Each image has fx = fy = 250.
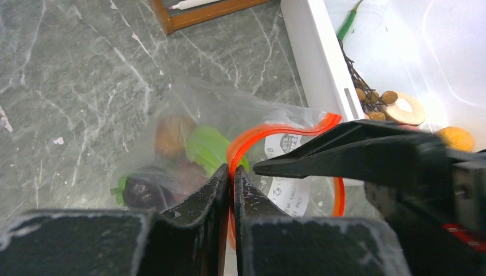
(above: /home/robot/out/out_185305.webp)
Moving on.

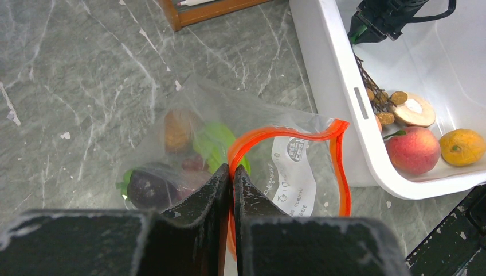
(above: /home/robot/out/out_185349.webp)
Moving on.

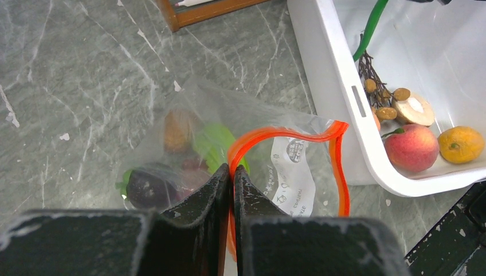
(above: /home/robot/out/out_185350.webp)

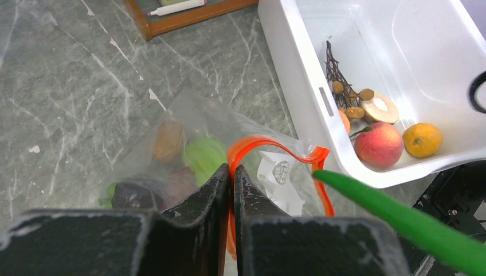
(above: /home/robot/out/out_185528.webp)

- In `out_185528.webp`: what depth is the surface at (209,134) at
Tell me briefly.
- Around 397 mm.
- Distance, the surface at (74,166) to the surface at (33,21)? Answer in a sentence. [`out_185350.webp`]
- My estimate is 258 mm.
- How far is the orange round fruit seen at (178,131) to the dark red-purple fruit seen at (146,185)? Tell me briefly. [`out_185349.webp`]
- Straight line: 91 mm.
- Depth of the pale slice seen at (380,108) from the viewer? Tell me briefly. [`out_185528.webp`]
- 432 mm or so.
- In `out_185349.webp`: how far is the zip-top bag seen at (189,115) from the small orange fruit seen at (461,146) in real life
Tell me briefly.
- About 432 mm apart.
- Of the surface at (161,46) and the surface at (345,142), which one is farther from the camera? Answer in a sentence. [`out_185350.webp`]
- The surface at (161,46) is the more distant one.
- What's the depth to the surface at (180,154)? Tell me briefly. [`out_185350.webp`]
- Approximately 370 mm.
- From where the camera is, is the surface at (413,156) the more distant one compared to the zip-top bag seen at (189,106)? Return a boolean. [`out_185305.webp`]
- False
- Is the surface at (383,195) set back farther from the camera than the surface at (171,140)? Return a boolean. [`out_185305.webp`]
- False
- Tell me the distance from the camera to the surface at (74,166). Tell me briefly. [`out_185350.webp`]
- Around 344 mm.
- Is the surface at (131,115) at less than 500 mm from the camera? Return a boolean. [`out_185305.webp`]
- True
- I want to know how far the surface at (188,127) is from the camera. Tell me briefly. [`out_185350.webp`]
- 384 mm.
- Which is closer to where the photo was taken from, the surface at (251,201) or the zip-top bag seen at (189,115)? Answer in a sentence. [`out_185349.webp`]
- The surface at (251,201) is closer to the camera.
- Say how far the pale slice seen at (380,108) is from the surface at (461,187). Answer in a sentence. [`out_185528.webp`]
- That's roughly 212 mm.
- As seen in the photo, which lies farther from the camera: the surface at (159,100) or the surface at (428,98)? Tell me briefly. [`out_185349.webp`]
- The surface at (428,98), by depth.
